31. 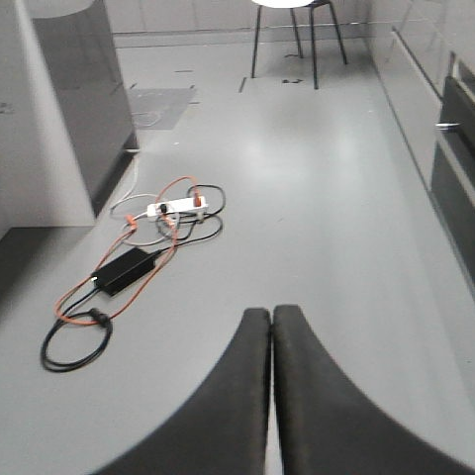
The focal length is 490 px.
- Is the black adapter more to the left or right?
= left
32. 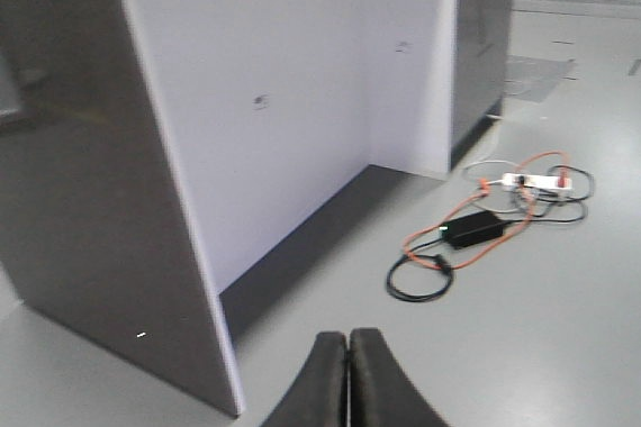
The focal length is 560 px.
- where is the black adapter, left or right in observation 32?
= right
